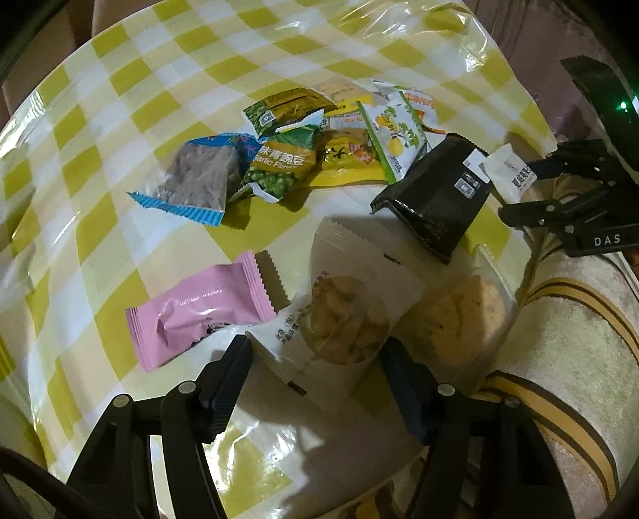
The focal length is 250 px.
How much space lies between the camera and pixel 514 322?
0.367 feet

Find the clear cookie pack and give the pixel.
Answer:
[344, 319]

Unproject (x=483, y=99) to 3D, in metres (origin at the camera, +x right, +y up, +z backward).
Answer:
(0.244, 0.255, -0.223)

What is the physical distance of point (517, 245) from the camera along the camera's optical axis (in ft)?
0.469

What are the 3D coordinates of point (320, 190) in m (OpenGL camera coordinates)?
(0.003, 0.056, -0.156)

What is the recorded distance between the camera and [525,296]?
0.124 m

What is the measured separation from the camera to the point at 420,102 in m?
0.165

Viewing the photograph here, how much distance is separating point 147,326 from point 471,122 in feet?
1.130

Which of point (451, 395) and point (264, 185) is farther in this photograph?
point (264, 185)

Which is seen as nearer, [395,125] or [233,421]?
[233,421]

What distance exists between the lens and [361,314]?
0.109 m

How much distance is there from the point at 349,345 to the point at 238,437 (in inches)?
3.10

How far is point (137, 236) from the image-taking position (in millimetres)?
148

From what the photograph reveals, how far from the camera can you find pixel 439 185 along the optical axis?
0.462 feet

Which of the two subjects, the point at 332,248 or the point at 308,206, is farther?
the point at 308,206

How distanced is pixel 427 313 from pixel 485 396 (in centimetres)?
5.6

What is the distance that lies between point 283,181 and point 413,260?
8.8cm

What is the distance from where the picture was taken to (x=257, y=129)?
168 mm
